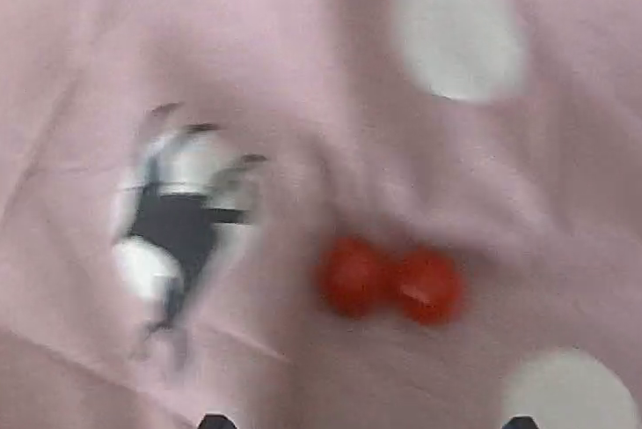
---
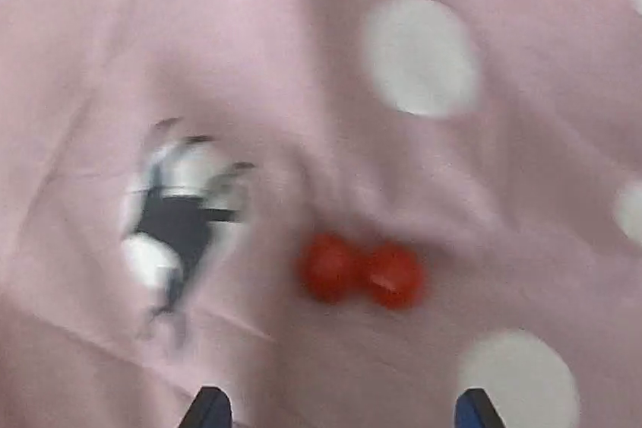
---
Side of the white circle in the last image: right.
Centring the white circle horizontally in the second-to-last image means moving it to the left.
